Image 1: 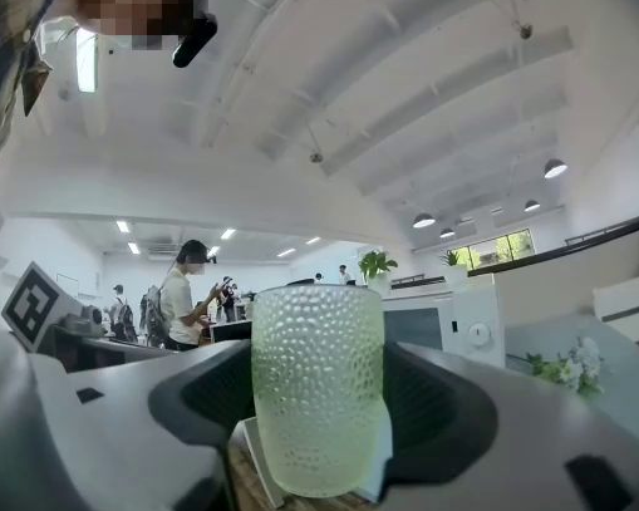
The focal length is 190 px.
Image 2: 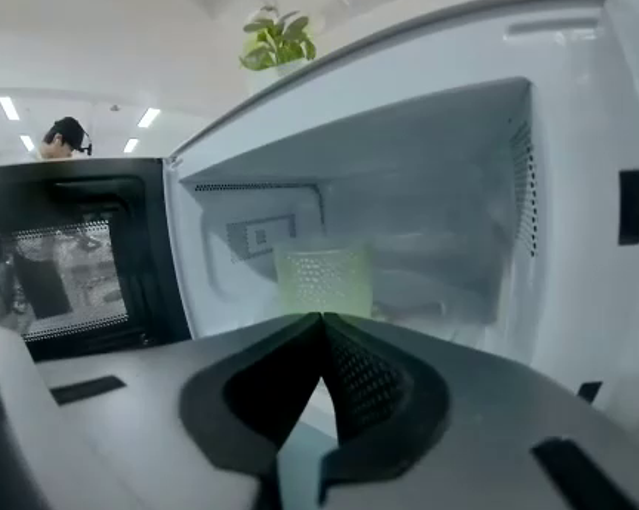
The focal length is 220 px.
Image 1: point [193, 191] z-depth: 245 cm.
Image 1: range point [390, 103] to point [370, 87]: 52 cm.
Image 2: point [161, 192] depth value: 20 cm.
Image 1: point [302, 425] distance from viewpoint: 7 cm.
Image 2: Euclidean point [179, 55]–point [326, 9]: 210 cm.
